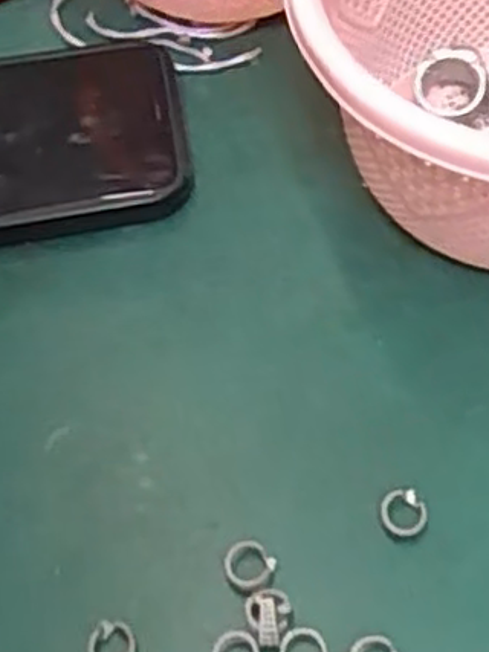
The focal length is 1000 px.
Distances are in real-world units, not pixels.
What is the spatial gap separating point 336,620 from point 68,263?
145 mm

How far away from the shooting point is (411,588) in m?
0.276

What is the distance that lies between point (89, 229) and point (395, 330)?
4.28 inches

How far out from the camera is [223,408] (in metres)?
0.309

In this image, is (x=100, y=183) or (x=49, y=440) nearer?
(x=49, y=440)

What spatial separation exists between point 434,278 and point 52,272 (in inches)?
5.00

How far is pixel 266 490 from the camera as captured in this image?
0.294m

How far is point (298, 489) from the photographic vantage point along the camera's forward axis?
0.966ft

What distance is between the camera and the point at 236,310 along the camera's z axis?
1.074ft

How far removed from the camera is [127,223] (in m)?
0.344

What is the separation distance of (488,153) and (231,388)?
113mm

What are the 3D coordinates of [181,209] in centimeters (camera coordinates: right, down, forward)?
(-2.2, -4.0, 34.6)

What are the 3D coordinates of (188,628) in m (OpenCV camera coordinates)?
(-0.014, 0.078, 0.273)

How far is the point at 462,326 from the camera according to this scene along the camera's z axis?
1.048ft

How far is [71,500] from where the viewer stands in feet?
0.973

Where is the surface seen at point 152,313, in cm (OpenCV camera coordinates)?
(-3.0, -0.4, 32.9)

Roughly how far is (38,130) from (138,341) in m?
0.090

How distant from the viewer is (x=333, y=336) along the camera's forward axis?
1.056ft

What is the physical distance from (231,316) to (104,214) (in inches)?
2.24
